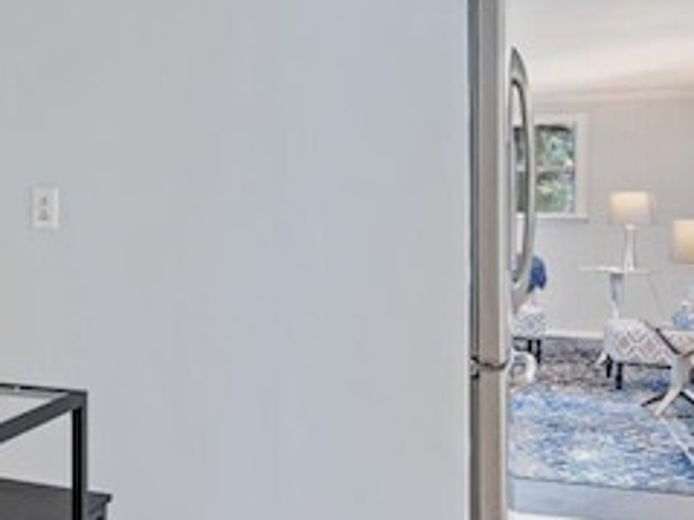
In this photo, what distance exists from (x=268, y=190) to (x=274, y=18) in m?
0.47

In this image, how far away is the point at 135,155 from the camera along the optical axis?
2572mm

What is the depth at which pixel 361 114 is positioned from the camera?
8.07 feet

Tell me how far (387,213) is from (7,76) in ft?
4.01

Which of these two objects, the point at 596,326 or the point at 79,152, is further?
the point at 596,326

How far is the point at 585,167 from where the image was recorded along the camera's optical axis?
9.47 m

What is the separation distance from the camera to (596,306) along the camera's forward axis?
9415 mm

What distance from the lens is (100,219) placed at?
103 inches

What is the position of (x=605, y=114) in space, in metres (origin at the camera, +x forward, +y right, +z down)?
(9.44, 2.42, -1.44)

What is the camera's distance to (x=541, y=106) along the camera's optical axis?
9561 mm

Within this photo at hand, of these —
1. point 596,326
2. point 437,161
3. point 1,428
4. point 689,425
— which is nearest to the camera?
point 1,428

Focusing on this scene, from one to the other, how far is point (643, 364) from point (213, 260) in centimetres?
519

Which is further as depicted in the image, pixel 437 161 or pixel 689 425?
pixel 689 425

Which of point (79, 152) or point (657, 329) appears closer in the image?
point (79, 152)

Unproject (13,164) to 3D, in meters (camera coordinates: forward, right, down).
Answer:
(2.64, -1.02, -0.29)

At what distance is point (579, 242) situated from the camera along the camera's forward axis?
9.49 m

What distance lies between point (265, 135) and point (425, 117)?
0.43 m

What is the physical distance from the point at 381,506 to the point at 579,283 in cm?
726

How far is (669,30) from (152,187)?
4.78 metres

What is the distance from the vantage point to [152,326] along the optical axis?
260 centimetres

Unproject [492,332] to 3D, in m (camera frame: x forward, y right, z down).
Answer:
(2.64, 0.37, 0.19)

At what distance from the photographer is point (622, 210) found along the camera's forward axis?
849cm

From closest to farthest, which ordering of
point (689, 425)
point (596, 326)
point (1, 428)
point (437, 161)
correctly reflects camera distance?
point (1, 428) < point (437, 161) < point (689, 425) < point (596, 326)
